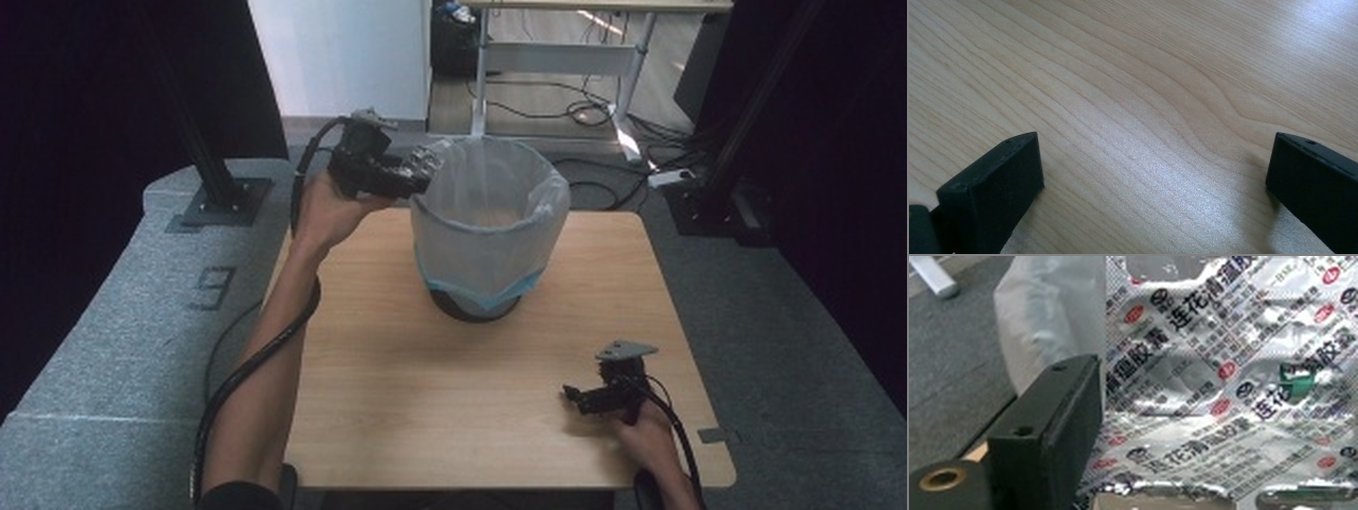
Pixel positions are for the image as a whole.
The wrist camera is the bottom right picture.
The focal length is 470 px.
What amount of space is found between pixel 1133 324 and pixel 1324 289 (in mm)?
54

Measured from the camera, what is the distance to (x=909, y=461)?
48.74 inches

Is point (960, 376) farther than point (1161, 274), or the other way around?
point (960, 376)

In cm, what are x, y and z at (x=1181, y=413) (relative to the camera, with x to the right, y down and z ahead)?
(1.4, 0.8, 13.1)

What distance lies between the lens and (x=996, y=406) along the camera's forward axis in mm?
1307

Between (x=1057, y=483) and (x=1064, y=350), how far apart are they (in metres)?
0.11

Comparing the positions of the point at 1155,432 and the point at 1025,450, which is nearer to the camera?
the point at 1025,450

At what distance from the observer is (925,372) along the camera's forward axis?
140.9cm

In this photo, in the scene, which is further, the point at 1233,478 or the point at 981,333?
the point at 981,333

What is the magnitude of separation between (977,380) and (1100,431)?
4.310 ft

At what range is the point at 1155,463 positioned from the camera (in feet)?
0.33

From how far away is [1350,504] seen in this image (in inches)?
3.42

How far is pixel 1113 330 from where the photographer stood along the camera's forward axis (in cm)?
13.4

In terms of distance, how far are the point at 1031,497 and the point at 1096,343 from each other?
0.481 ft

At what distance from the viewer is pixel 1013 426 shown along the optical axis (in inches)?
3.24

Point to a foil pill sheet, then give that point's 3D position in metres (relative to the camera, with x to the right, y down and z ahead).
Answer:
(1237,369), at (0.029, -0.004, 0.128)

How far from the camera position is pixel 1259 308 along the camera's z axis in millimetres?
128

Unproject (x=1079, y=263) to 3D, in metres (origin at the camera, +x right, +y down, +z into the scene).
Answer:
(-0.023, -0.052, 0.215)
